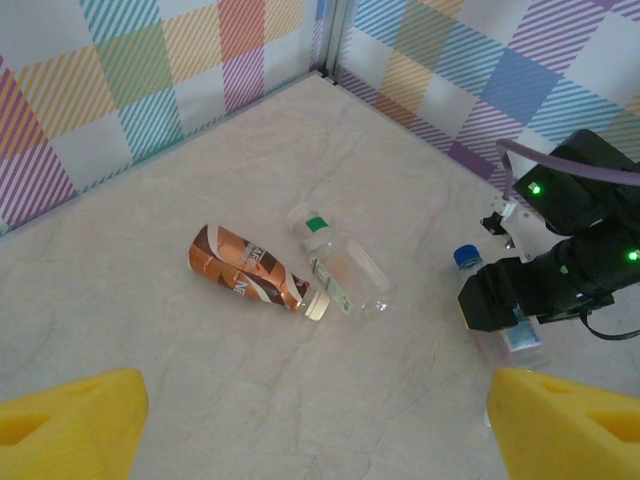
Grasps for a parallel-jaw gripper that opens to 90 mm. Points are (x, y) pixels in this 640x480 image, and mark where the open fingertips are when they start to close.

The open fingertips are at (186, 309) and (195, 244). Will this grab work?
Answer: No

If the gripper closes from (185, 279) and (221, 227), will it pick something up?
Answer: No

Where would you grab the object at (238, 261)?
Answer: [[227, 301], [270, 248]]

